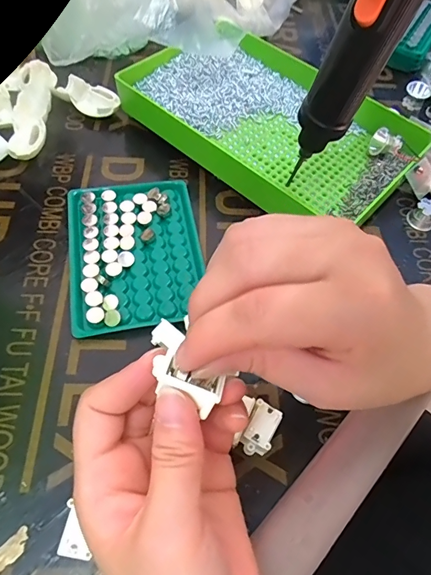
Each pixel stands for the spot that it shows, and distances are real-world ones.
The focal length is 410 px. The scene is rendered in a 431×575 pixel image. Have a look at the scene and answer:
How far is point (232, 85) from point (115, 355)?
10.86 inches

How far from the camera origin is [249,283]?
0.142 m

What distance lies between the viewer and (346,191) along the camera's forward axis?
337 millimetres

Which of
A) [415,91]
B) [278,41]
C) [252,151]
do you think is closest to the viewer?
[252,151]

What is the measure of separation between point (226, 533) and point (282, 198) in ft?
0.703

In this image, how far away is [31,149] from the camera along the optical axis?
33.7 centimetres

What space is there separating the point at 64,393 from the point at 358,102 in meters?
0.256

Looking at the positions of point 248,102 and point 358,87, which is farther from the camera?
point 248,102

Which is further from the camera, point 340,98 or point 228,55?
point 228,55

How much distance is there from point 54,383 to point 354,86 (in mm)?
257

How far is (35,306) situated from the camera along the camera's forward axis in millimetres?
279

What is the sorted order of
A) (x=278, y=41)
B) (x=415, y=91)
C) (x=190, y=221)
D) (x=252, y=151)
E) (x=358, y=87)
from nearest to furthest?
(x=358, y=87), (x=190, y=221), (x=252, y=151), (x=415, y=91), (x=278, y=41)

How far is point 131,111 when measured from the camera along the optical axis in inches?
14.39

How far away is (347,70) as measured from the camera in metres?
0.235

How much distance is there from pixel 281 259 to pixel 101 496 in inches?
4.49

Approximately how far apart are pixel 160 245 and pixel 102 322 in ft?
0.250

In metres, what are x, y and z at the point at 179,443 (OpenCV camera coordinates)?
(-0.014, 0.060, 0.157)

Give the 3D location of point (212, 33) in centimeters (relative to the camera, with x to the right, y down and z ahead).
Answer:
(-0.3, -24.5, 39.3)

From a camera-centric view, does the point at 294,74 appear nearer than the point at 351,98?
No

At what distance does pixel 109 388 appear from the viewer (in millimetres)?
173

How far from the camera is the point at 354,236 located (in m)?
0.145

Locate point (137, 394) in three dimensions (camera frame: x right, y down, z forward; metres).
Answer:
(-0.033, 0.045, 0.170)

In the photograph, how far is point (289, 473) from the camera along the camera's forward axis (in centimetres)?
23.6
